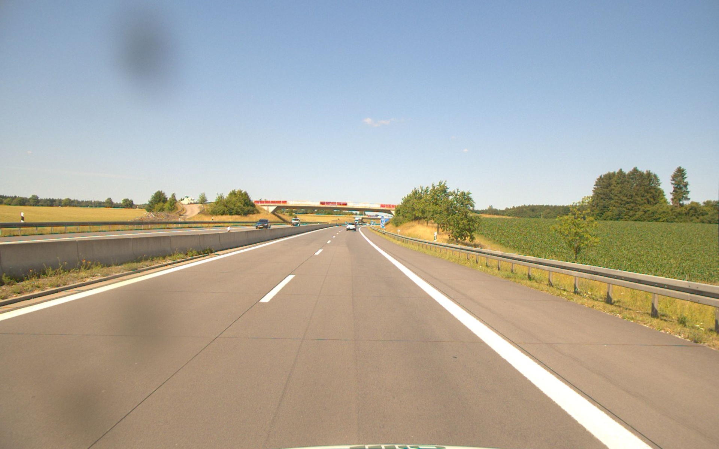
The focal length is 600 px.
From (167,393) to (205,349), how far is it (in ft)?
5.98

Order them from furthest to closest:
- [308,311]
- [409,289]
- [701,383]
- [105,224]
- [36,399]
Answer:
[105,224] > [409,289] > [308,311] > [701,383] > [36,399]

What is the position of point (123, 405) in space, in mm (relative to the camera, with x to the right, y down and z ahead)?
(-2002, 1455, 5012)

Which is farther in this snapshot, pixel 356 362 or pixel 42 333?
pixel 42 333

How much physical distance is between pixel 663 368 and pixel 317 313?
5.39 m

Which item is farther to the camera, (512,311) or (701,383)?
(512,311)

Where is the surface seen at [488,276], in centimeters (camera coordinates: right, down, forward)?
(393, 170, 1935)

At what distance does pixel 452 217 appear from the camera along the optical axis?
75470 millimetres

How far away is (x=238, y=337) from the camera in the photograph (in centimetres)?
797

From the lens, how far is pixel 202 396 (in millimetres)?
5321

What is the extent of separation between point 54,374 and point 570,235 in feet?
118

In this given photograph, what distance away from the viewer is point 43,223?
127 ft

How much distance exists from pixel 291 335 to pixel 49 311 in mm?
4465

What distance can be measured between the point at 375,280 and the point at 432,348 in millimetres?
9121

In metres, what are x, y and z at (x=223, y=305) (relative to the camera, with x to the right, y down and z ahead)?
(-2.57, 1.47, 10.92)

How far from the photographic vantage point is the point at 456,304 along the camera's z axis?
478 inches

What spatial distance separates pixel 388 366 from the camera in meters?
6.57

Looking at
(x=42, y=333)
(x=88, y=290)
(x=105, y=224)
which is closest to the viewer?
(x=42, y=333)

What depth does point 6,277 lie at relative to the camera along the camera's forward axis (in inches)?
501

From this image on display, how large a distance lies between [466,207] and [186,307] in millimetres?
67672

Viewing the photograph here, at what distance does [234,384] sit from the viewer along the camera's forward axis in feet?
18.6

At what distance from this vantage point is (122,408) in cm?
494

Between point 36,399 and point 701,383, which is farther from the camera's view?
point 701,383
